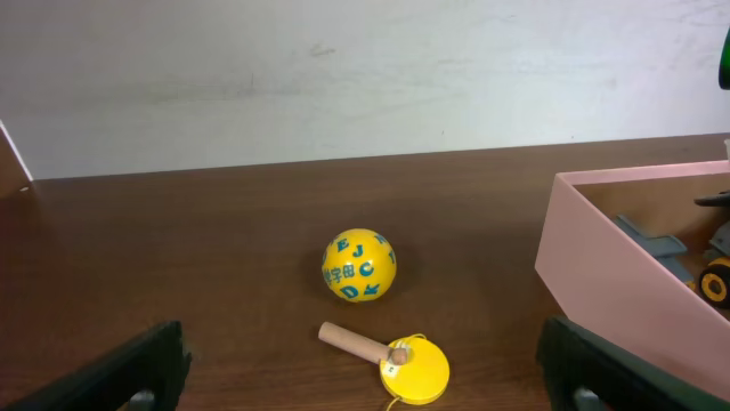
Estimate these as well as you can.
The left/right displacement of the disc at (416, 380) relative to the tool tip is 0.04 m right.
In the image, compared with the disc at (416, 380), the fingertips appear higher.
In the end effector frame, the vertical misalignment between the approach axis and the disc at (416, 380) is 0.15 m down.
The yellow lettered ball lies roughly 0.23 m from the fingertips.
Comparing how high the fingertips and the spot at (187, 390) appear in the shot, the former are higher.
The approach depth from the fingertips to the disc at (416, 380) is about 0.11 m.
